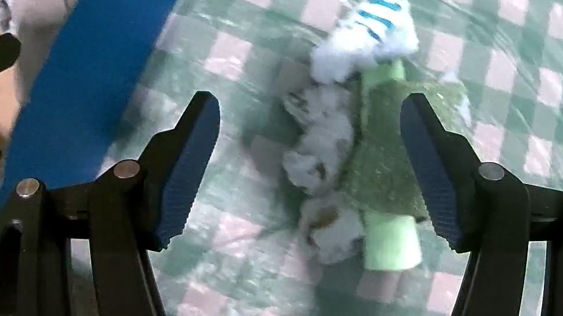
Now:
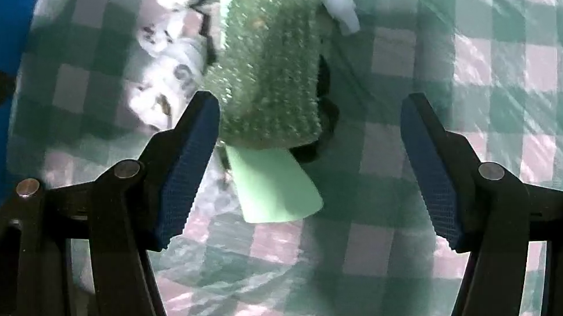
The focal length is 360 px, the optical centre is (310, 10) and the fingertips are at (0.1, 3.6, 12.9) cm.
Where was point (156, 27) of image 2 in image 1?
[305, 95]
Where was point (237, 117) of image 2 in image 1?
[386, 189]
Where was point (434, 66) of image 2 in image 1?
[512, 157]
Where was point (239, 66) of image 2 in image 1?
[393, 147]
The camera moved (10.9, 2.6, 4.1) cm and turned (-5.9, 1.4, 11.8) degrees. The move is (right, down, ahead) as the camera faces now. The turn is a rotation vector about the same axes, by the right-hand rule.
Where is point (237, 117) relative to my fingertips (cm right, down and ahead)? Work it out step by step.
Same point in image 1: (386, 189)
Lens distortion: too large to triangulate
Depth ≈ 19.3 cm
Right of the camera ≈ -4.1 cm
Down from the camera ≈ 6.1 cm
Offset = (right, down, depth) - fingertips = (-4.1, 6.1, 19.3) - (0.1, 3.6, 12.9) = (-4.2, 2.5, 6.4) cm
Is that point where the fingertips would close? no
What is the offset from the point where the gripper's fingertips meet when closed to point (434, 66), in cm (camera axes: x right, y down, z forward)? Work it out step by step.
Same point in image 1: (512, 157)
Lens distortion: too large to triangulate
Depth ≈ 24.1 cm
Right of the camera ≈ 8.8 cm
Down from the camera ≈ 4.0 cm
Offset = (right, down, depth) - fingertips = (8.8, 4.0, 24.1) - (0.1, 3.6, 12.9) = (8.7, 0.4, 11.2) cm
Is that point where the fingertips would close? no
